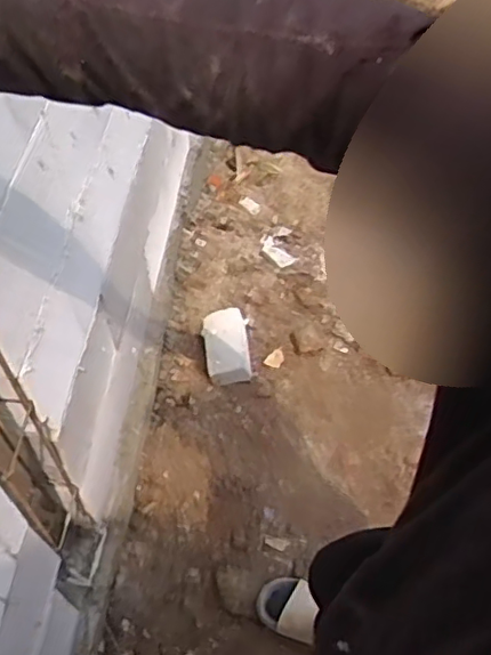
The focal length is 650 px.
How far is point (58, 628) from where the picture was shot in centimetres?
116.6

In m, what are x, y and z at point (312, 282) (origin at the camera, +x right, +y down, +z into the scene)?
(0.185, -0.124, 1.818)

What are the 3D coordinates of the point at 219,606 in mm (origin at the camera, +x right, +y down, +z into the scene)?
(-51, 561, 1294)

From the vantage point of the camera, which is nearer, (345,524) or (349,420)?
(345,524)

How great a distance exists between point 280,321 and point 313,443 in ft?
1.159

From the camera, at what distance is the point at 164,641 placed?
1245 millimetres

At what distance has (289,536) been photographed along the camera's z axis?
139.7 centimetres

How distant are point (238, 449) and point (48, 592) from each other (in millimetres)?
613

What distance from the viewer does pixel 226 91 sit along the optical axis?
0.347 metres

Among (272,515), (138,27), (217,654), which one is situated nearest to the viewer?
(138,27)

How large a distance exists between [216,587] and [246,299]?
76.6 cm

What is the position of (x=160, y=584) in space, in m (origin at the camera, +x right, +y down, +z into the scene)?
(-0.177, 0.538, 1.343)

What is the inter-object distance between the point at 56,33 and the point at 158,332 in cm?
130.6

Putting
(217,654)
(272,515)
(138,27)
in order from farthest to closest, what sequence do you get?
(272,515)
(217,654)
(138,27)

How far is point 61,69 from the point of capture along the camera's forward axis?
34.8 centimetres

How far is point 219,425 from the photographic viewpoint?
1.558 metres

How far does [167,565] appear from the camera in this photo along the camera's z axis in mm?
1357

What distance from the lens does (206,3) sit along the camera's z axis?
0.332 m

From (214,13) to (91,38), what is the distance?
6.3 centimetres

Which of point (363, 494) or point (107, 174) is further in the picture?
point (363, 494)

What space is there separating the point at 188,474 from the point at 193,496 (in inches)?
2.16

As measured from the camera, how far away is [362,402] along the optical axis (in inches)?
63.27
